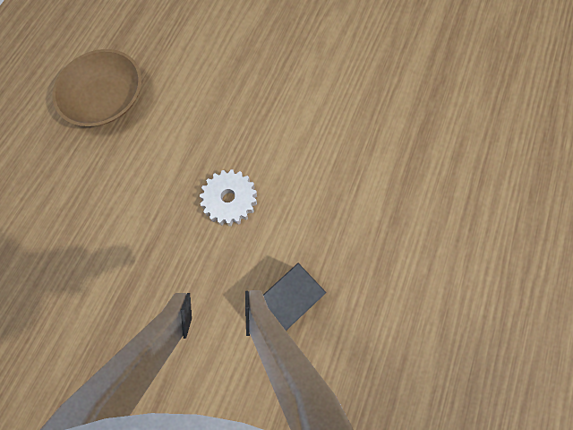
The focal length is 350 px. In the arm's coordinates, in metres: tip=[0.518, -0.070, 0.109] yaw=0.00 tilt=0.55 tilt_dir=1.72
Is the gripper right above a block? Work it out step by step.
Block: pixel (293, 296)
Where the gripper would land: (245, 315)
Error right in the picture ≈ 0.036 m
Error up in the picture ≈ 0.010 m
Picture right, in the arm's axes = (cos(yaw), sin(yaw)) = (cos(0.00), sin(0.00)) = (1.000, 0.000)
Picture up, in the arm's axes = (-sin(yaw), cos(yaw)) = (0.000, 1.000)
Move = error right · picture right + error up · picture up = 0.036 · (1.000, 0.000) + 0.010 · (0.000, 1.000) = (0.036, 0.010) m
Target = tip + move = (0.518, -0.070) + (0.036, 0.010) = (0.554, -0.060) m
Length of the move = √(0.036² + 0.010²) = 0.037 m
Lined up (within 0.02 m)? 0.037 ≥ 0.02, so no
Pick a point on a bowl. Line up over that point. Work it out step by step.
Bowl: pixel (97, 88)
Where the gripper would land: (245, 315)
Error right in the picture ≈ -0.135 m
Error up in the picture ≈ 0.214 m
Picture right, in the arm's axes = (cos(yaw), sin(yaw)) = (cos(0.00), sin(0.00)) = (1.000, 0.000)
Picture up, in the arm's axes = (-sin(yaw), cos(yaw)) = (0.000, 1.000)
Move = error right · picture right + error up · picture up = -0.135 · (1.000, 0.000) + 0.214 · (0.000, 1.000) = (-0.135, 0.214) m
Target = tip + move = (0.518, -0.070) + (-0.135, 0.214) = (0.383, 0.144) m
Length of the move = √((-0.135)² + 0.214²) = 0.253 m
Lined up before moving (within 0.02 m)? 0.253 ≥ 0.02, so no
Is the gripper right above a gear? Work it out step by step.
Gear: pixel (223, 188)
Where the gripper would land: (245, 315)
Error right in the picture ≈ -0.013 m
Error up in the picture ≈ 0.099 m
Picture right, in the arm's axes = (cos(yaw), sin(yaw)) = (cos(0.00), sin(0.00)) = (1.000, 0.000)
Picture up, in the arm's axes = (-sin(yaw), cos(yaw)) = (0.000, 1.000)
Move = error right · picture right + error up · picture up = -0.013 · (1.000, 0.000) + 0.099 · (0.000, 1.000) = (-0.013, 0.099) m
Target = tip + move = (0.518, -0.070) + (-0.013, 0.099) = (0.505, 0.029) m
Length of the move = √((-0.013)² + 0.099²) = 0.100 m
Lined up (within 0.02 m)? 0.100 ≥ 0.02, so no
